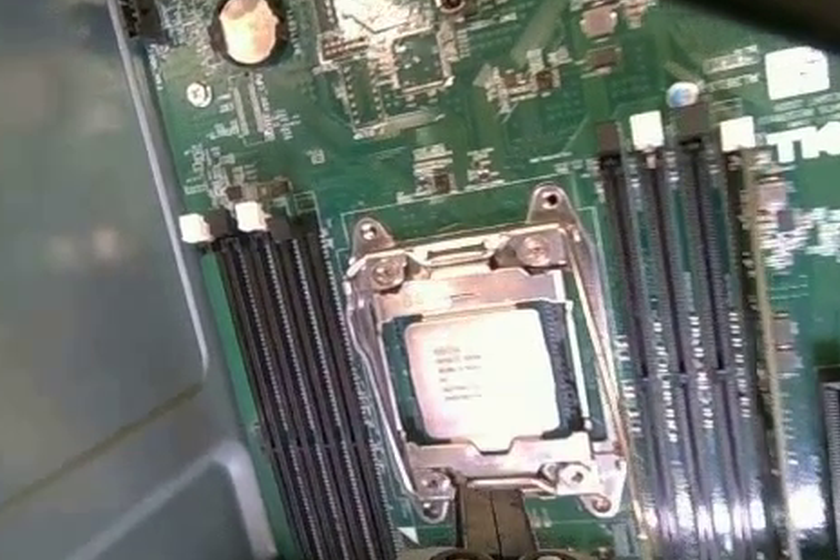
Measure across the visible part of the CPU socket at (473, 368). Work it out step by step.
True size ≈ 7.6 cm
Edges: (372, 387), (609, 344)
Apparent size = sqrt((609 - 372)^2 + (387 - 344)^2) = 241 px
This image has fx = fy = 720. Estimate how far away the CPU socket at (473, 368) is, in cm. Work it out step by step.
Distance from the camera = focal length * true size / apparent size = 720 * 7.6 / 241 = 22.7 cm
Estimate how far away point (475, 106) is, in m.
0.202
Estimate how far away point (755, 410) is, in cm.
19.8
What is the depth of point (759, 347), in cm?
19.4
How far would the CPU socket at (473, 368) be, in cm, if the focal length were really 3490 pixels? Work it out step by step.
Distance from the camera = focal length * true size / apparent size = 3490 * 7.6 / 241 = 110.1 cm
